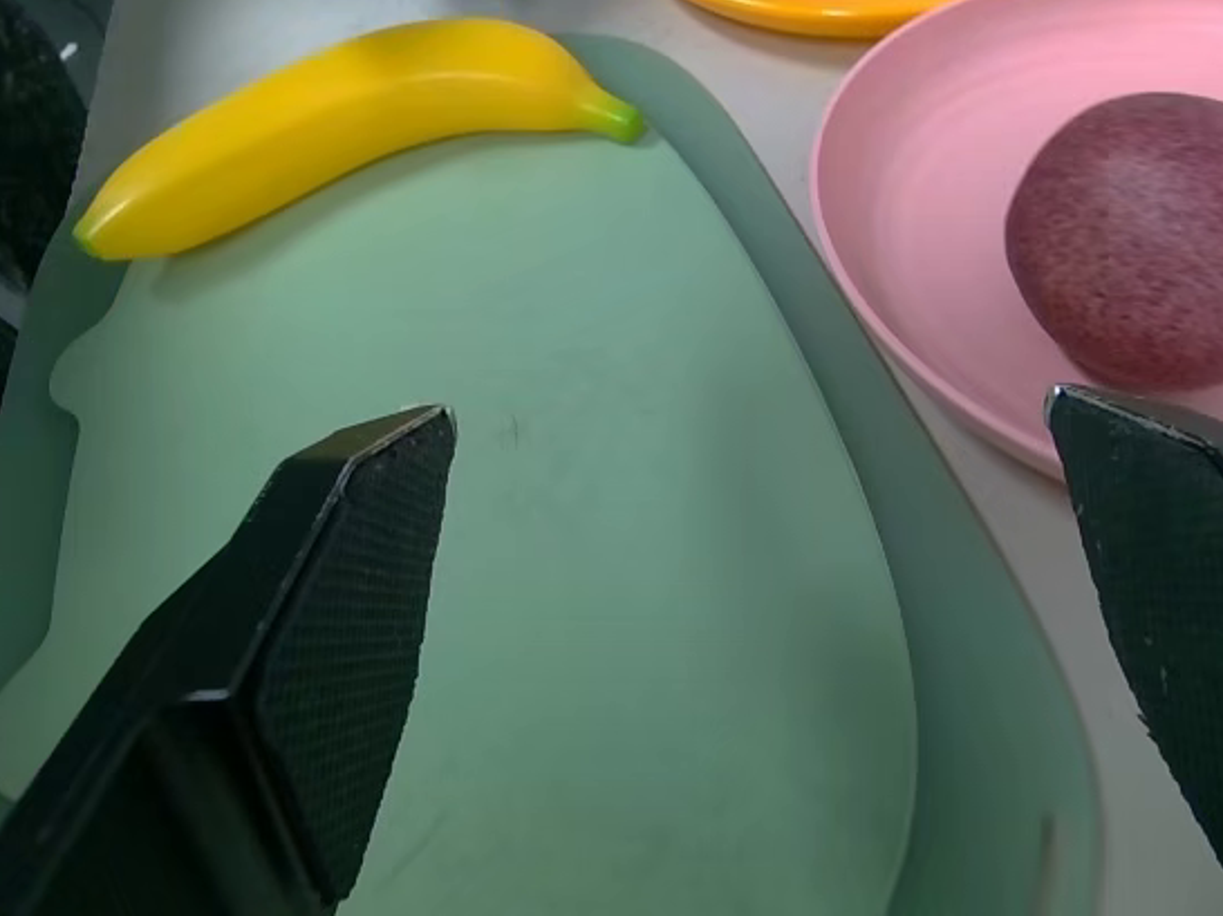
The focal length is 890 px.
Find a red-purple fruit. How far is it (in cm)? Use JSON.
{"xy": [1174, 222], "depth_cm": 16.6}
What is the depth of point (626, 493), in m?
0.20
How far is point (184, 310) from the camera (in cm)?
25.1
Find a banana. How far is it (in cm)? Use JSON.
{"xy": [406, 86], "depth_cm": 25.8}
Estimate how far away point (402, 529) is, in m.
0.08
